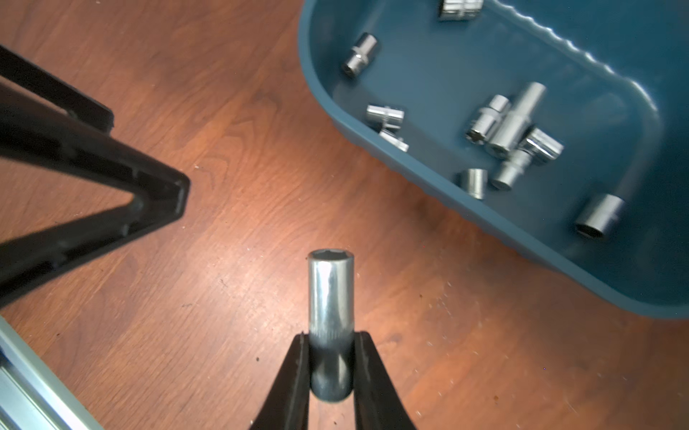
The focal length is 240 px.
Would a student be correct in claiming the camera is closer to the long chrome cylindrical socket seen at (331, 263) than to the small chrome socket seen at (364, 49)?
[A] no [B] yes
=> B
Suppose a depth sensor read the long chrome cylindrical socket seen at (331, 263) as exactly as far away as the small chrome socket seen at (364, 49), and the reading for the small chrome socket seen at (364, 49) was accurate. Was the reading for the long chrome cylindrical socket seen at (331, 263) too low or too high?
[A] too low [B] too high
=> B
